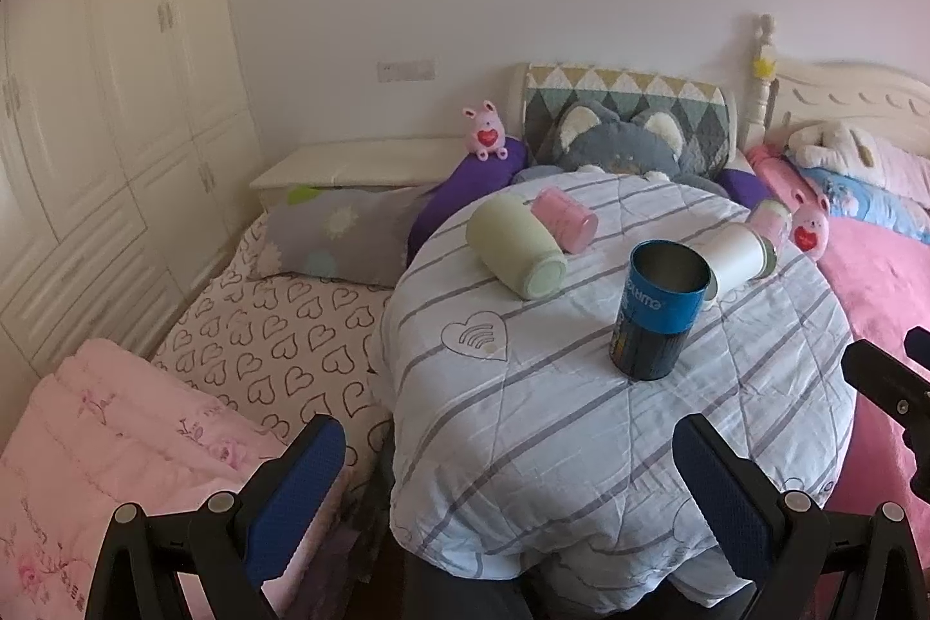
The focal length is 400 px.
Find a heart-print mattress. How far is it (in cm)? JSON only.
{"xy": [277, 344], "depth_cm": 95.1}
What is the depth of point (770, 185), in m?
0.970
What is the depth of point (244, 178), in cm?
163.4
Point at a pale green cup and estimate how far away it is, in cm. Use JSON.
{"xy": [515, 246], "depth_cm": 39.0}
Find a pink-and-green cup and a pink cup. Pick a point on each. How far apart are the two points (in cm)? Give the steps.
Pink-and-green cup: at (772, 220), depth ≈ 41.4 cm
Pink cup: at (567, 218), depth ≈ 44.2 cm
Difference across the image ≈ 26.9 cm
Depth difference = 44.2 - 41.4 = 2.8 cm
Distance = √(difference across the image² + depth difference²) = √(26.9² + 2.8²) = 27.0 cm
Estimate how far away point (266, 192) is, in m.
1.386
